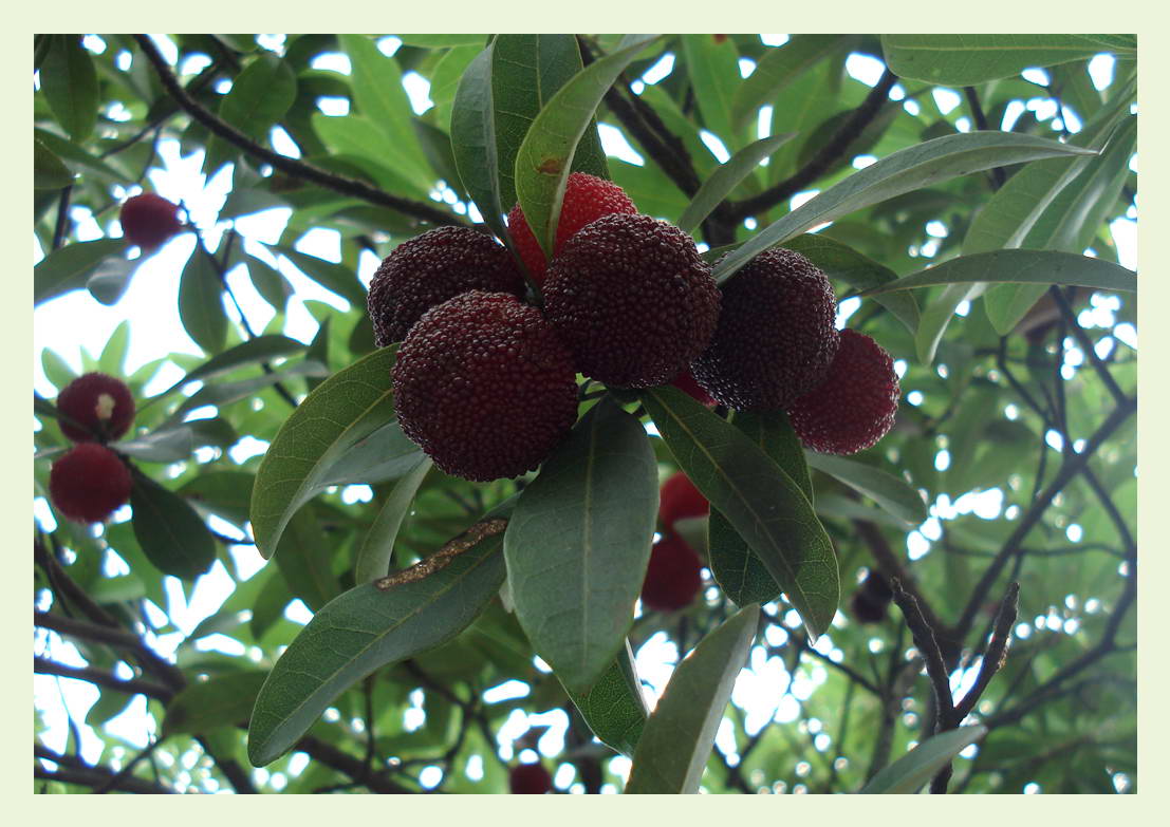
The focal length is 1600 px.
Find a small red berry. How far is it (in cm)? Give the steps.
Pixel: (89, 483)
Opposite edges: (51, 497), (128, 468)
Size in the image = √((128 - 51)² + (497 - 468)²) = 82 px
Real size ≈ 2.2 cm
Distance = focal length · real size / size in the image = 1600 · 2.2 / 82 = 42.9 cm
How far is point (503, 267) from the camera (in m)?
0.263
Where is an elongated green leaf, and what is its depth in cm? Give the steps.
Pixel: (899, 182)
Opposite edges: (713, 273), (1085, 150)
Size in the image = √((1085 - 713)² + (273 - 150)²) = 392 px
Real size ≈ 6.0 cm
Distance = focal length · real size / size in the image = 1600 · 6.0 / 392 = 24.5 cm
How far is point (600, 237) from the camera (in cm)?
24.7
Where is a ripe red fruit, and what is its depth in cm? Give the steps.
Pixel: (485, 387)
Opposite edges: (448, 300), (523, 472)
Size in the image = √((523 - 448)² + (472 - 300)²) = 188 px
Real size ≈ 2.9 cm
Distance = focal length · real size / size in the image = 1600 · 2.9 / 188 = 24.7 cm
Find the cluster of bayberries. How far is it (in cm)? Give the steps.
Pixel: (611, 337)
Opposite edges: (372, 318), (887, 356)
Size in the image = √((887 - 372)² + (356 - 318)²) = 516 px
Real size ≈ 8.0 cm
Distance = focal length · real size / size in the image = 1600 · 8.0 / 516 = 24.8 cm
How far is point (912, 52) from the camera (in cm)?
31.9
